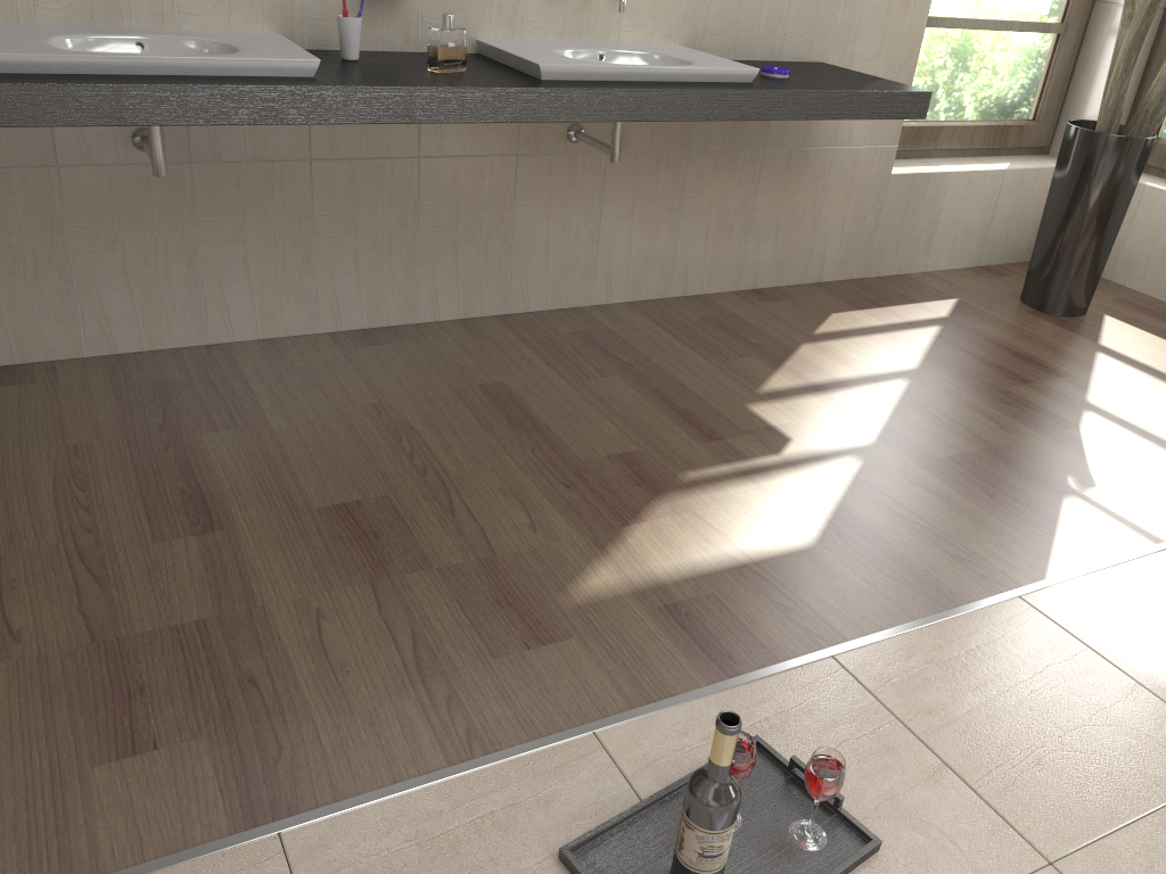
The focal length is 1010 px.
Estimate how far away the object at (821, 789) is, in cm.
143.6
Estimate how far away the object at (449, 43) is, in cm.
243.5
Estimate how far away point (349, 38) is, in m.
2.425
